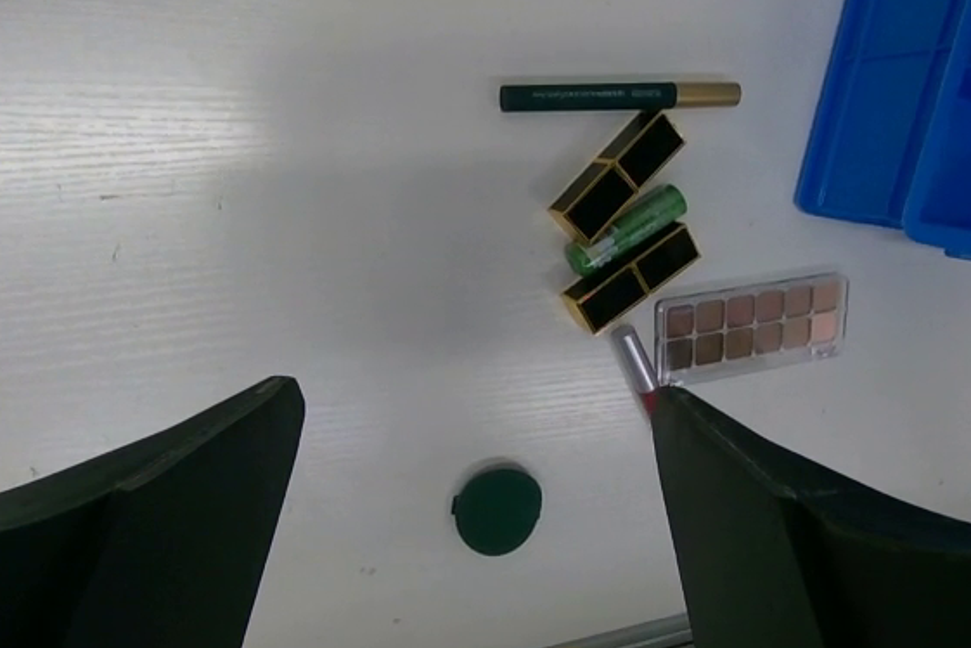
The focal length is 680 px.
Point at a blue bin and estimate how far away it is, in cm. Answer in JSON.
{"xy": [916, 104], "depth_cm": 33.0}
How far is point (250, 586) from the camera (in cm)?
11.9
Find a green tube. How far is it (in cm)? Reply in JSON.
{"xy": [629, 229], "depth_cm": 35.5}
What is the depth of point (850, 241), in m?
0.419
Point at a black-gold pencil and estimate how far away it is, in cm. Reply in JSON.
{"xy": [618, 97], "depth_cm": 34.0}
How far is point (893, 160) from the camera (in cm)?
34.0
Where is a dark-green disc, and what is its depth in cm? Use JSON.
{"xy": [501, 511], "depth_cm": 38.9}
